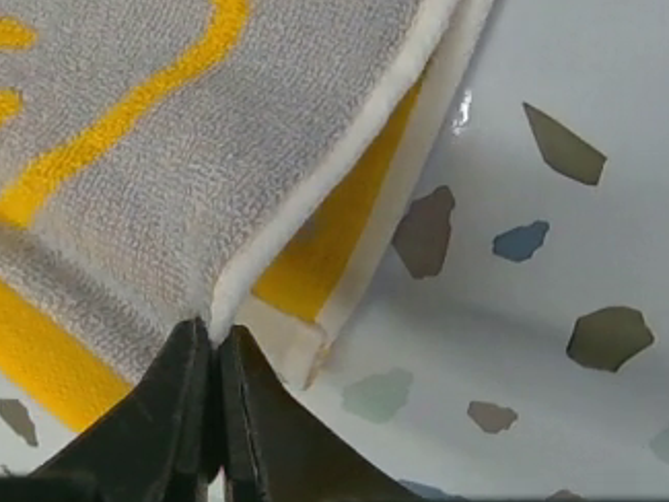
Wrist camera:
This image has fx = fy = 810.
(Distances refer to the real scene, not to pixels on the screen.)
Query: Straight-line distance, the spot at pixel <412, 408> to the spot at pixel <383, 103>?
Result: ~7.2 cm
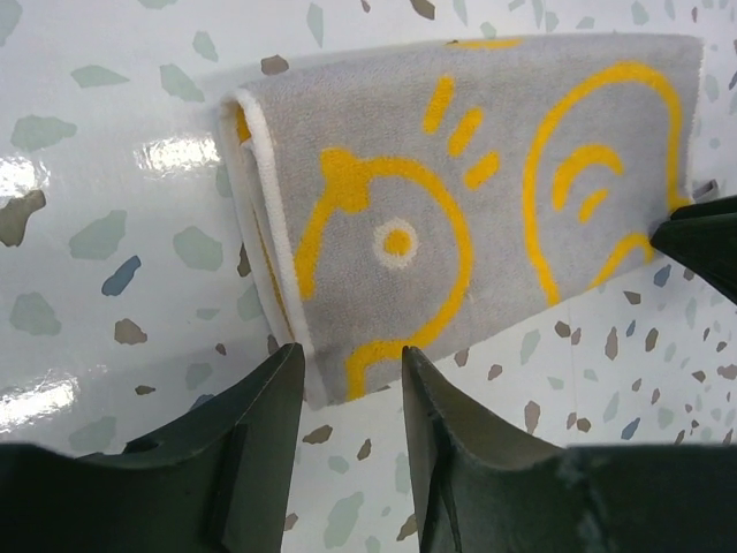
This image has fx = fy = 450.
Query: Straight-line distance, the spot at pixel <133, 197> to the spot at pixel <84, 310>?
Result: ~4.1 cm
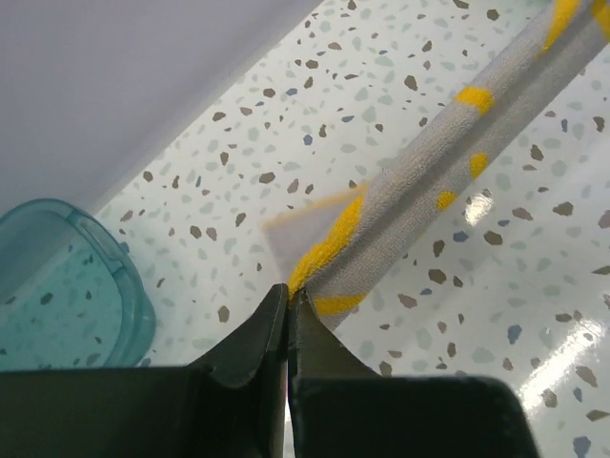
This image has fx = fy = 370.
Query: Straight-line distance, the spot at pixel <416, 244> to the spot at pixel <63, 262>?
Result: ~45.8 cm
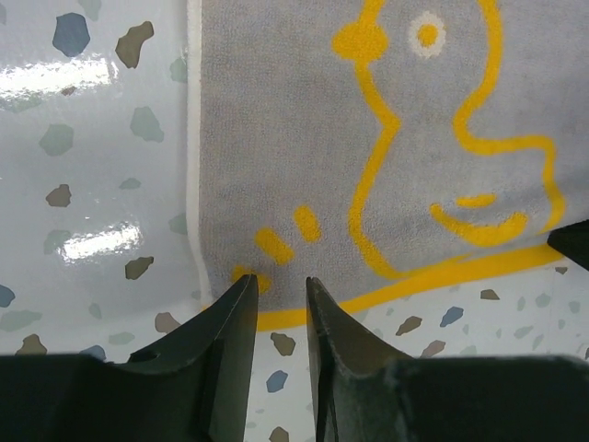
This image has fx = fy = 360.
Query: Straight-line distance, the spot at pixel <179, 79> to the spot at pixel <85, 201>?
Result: ~6.6 cm
